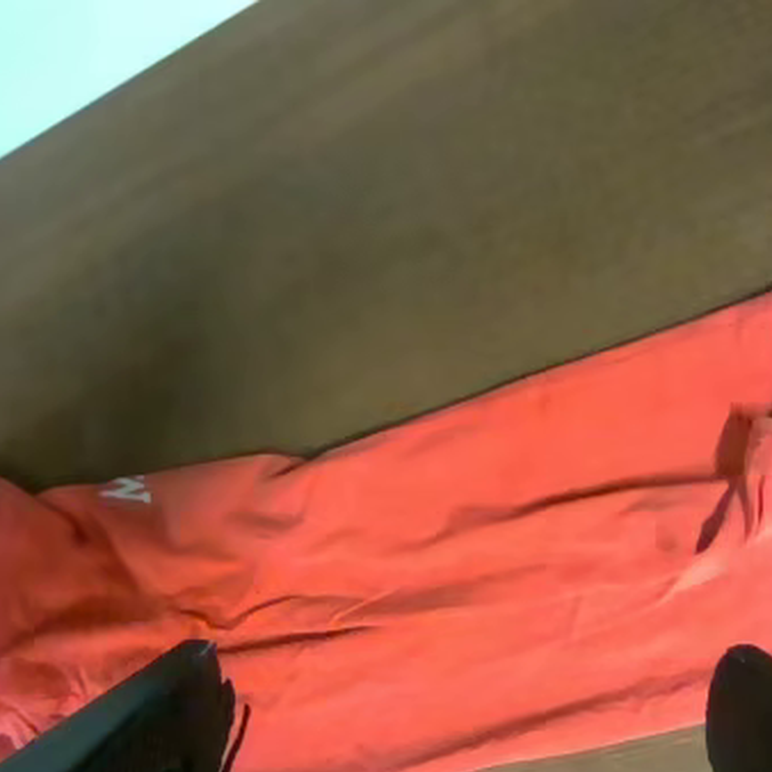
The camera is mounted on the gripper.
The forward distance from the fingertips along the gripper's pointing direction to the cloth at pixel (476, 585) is 28.3 cm.
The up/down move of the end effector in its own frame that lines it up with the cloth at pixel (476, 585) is 20.6 cm down.
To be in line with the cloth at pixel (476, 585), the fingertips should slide 0.4 cm right.
